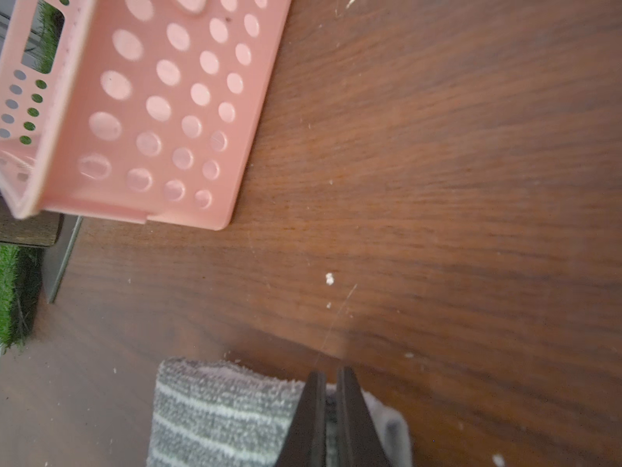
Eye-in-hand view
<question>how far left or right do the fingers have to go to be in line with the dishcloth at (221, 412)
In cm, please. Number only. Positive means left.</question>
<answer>+4.3</answer>
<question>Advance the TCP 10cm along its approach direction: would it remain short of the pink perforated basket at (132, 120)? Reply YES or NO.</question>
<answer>NO</answer>
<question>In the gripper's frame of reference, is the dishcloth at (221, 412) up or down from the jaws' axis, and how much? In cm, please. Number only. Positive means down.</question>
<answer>+2.8</answer>
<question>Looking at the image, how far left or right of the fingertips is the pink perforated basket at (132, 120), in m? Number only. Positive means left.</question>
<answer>+0.079</answer>
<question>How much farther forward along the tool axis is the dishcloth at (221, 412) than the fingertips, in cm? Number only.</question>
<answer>0.7</answer>
